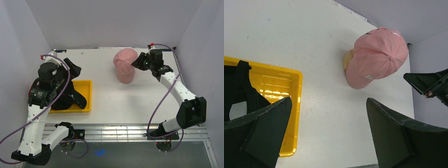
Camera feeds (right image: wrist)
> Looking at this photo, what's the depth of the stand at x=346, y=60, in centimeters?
59.1 centimeters or so.
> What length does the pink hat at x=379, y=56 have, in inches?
That's around 9.8 inches.
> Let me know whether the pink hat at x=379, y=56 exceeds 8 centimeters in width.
yes
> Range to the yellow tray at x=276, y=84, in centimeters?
Approximately 44.6 centimeters.
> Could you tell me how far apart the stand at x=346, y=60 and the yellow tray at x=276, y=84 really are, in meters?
That's roughly 0.300 meters.
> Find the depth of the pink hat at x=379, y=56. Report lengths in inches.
I'd say 17.1 inches.
